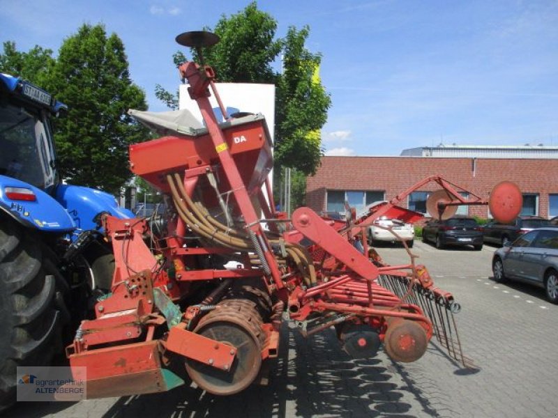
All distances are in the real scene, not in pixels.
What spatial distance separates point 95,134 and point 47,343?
33.6ft

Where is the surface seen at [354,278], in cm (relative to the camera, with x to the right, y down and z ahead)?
(59, 54, 365)

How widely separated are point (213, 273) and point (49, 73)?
13.3 meters

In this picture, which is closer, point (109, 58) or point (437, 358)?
point (437, 358)

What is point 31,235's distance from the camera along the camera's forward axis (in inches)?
141

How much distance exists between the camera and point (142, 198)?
2056cm

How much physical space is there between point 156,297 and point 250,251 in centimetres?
81

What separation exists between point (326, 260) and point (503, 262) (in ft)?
26.4

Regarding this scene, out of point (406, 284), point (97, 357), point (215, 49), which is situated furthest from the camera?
point (215, 49)

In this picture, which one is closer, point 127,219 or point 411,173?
point 127,219

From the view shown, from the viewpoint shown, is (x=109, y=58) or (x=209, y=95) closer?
(x=209, y=95)

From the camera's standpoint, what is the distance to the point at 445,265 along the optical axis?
1445 cm

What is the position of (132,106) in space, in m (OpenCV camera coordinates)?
(-4.32, -3.02, 13.80)

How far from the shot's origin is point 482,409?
3.94 metres

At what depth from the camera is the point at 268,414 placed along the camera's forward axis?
12.4 feet

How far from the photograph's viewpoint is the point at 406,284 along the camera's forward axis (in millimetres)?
5148

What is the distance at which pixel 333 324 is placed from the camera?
11.6 feet

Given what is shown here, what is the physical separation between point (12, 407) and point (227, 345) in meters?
2.05

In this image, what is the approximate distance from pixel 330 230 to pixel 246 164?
894mm

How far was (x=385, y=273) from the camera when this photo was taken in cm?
398

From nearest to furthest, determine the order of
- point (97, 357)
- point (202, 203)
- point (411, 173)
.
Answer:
point (97, 357) → point (202, 203) → point (411, 173)

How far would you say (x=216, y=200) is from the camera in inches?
154

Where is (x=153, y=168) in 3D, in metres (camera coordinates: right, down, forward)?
(-0.98, -0.32, 3.64)
